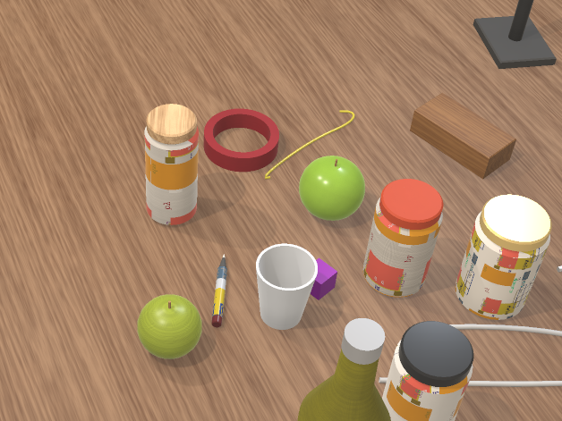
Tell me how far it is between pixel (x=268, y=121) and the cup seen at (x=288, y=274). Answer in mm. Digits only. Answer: 283
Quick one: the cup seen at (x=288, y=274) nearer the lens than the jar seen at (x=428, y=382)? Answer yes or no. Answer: No.
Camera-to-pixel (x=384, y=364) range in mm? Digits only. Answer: 1082
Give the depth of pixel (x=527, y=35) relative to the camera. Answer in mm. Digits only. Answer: 1516
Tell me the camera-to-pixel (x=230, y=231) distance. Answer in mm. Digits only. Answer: 1203
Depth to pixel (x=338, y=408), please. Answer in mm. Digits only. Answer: 768
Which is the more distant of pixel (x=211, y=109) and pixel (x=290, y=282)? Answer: pixel (x=211, y=109)
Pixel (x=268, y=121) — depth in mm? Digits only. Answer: 1316
